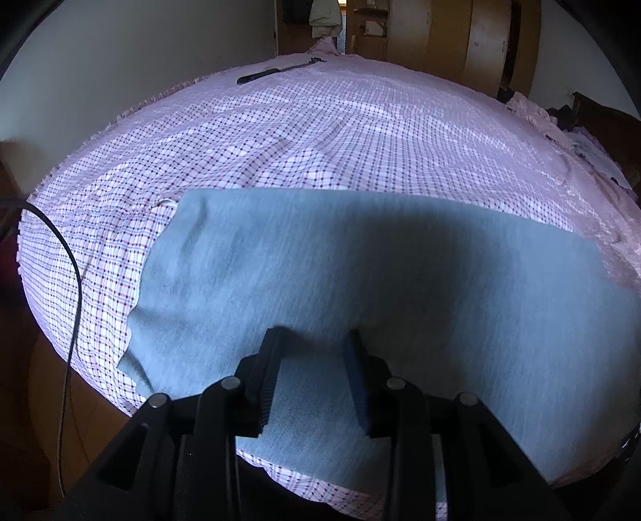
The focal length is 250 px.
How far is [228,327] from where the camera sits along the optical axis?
0.12 metres

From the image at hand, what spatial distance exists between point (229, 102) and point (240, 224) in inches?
11.76

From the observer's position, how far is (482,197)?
153 millimetres

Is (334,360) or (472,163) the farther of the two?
(472,163)

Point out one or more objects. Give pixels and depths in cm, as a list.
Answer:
- blue pants (360, 261): 11.9 cm
- checked bed sheet (280, 132): 21.2 cm

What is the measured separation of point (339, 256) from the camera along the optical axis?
0.12m

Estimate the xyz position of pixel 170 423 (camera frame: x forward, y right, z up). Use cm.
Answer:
(5.8, -4.5, -4.8)

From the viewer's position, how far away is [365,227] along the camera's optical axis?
0.403 ft

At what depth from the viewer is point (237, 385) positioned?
7.4 centimetres

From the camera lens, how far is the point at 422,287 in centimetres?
11.3

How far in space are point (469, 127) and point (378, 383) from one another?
1.316ft

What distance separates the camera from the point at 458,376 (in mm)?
96

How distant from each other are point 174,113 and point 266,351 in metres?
0.40

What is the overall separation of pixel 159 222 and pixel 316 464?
0.587ft

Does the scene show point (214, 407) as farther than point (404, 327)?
No

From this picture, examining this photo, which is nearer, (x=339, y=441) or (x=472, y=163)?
(x=339, y=441)

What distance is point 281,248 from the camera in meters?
0.12

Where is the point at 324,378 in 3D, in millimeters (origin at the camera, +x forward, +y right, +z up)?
(105, 6, -48)
